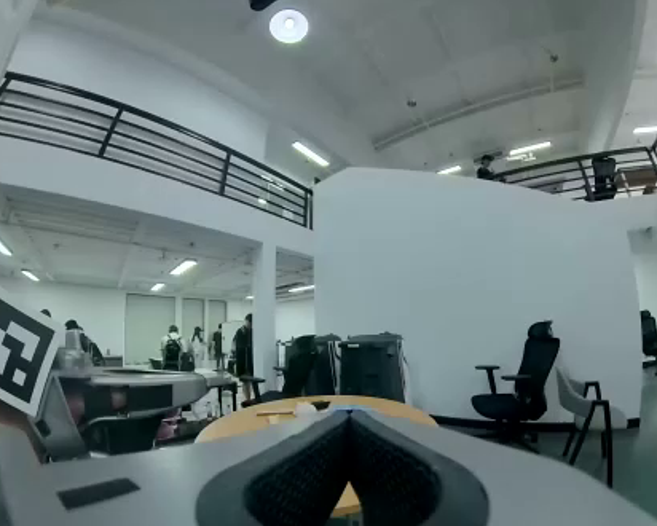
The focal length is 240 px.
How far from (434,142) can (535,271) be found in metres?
4.96

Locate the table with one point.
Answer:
[241, 423]

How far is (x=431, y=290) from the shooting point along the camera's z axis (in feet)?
8.03

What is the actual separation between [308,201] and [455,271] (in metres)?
2.62

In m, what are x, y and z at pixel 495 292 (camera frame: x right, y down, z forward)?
(1.630, 0.262, 2.029)

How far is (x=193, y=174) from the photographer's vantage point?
2760 millimetres

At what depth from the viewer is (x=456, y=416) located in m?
1.97

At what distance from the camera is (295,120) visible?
3955mm

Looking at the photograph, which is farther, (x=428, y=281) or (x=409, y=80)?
(x=409, y=80)

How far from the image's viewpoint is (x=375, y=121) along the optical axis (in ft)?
17.41

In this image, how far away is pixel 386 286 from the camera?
279.2cm

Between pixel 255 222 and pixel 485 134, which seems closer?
pixel 255 222

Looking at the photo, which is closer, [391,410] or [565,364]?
[391,410]

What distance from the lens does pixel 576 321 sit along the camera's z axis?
1488 millimetres

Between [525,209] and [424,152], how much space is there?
4.71m

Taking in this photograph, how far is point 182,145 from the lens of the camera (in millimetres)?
2727

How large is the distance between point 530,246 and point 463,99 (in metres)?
4.33

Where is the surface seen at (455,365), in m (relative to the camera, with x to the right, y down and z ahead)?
(1.289, 1.042, 2.119)
